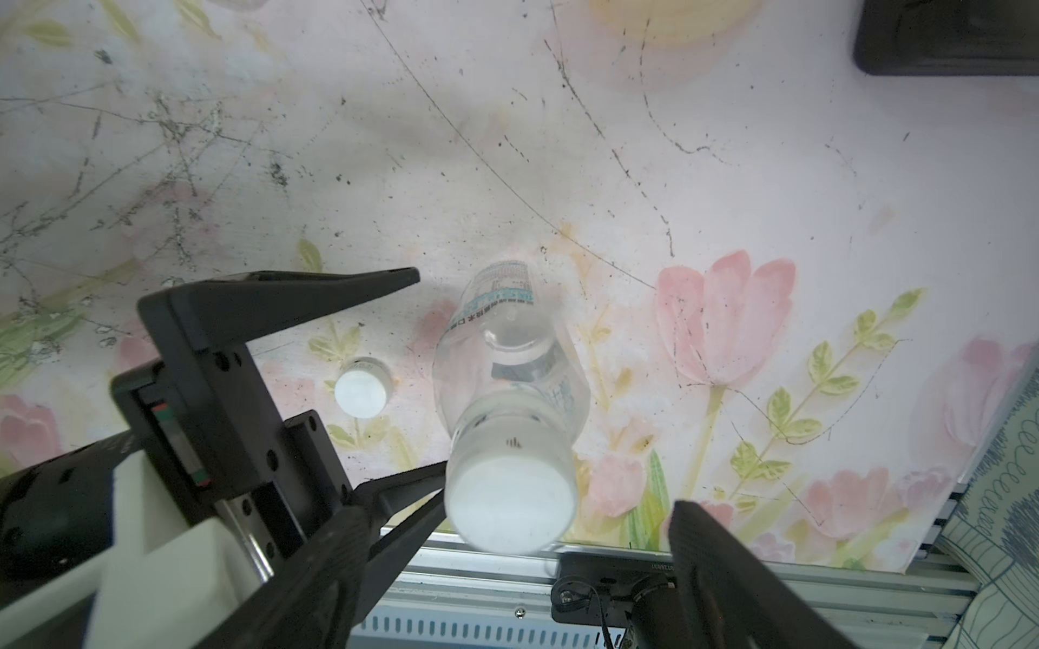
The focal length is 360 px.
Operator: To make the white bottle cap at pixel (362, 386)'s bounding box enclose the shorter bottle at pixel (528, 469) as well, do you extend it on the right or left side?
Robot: Right
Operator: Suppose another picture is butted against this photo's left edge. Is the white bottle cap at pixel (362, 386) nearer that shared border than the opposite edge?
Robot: Yes
